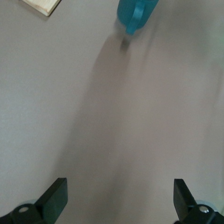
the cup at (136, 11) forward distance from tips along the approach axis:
9.6 in
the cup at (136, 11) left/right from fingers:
right 0.7 in
